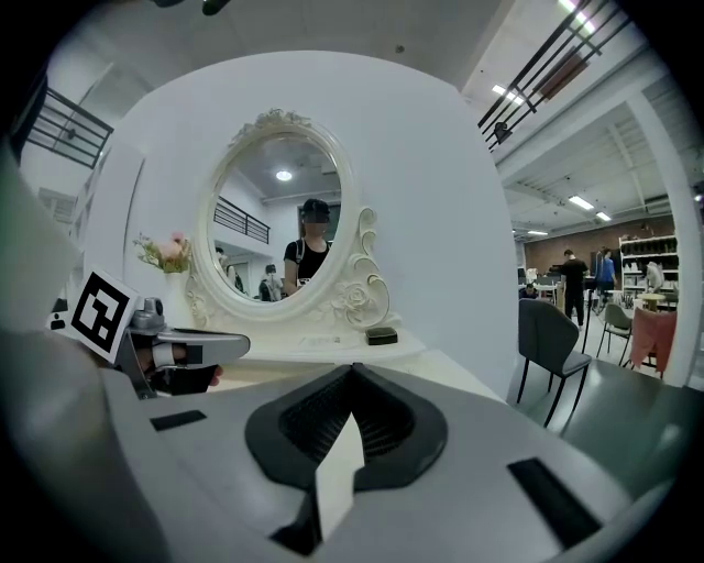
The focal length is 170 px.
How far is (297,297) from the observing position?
0.407 m

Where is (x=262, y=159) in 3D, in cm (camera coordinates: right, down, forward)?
(-30.0, -40.8, 44.5)

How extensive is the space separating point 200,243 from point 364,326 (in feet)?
1.853

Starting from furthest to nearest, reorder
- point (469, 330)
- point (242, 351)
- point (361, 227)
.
1. point (469, 330)
2. point (361, 227)
3. point (242, 351)

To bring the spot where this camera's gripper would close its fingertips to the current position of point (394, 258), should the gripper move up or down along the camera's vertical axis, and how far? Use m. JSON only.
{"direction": "up", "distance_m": 0.115}

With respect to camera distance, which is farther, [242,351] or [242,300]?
[242,300]

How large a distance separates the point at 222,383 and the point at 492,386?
2.959ft

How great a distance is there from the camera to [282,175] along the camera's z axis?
458 mm

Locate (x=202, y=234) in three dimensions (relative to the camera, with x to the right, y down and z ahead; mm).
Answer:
(-484, -153, 424)

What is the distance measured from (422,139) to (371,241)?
456mm

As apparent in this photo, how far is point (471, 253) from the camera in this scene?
0.467 meters

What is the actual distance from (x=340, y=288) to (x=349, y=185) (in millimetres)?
278

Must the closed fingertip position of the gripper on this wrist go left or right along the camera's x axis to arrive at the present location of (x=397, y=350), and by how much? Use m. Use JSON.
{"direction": "right", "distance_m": 0.094}

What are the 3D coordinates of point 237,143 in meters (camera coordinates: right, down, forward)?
(-0.392, -0.472, 0.401)

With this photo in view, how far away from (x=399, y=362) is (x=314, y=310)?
242mm

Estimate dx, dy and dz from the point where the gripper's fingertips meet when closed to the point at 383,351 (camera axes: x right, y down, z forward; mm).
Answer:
(67, 80, 194)

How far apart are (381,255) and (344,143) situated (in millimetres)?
376

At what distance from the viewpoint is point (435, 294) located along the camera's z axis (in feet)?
1.494

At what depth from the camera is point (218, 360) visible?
0.448 feet

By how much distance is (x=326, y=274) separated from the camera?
0.404 m

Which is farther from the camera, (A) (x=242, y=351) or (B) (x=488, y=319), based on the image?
(B) (x=488, y=319)

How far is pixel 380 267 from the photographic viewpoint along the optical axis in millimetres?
437

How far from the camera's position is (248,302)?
0.415m

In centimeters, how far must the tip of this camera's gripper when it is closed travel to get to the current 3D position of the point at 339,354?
21.0

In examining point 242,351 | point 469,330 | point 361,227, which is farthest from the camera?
point 469,330

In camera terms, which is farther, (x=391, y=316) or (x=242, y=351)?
(x=391, y=316)

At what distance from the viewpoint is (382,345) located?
32.2 cm
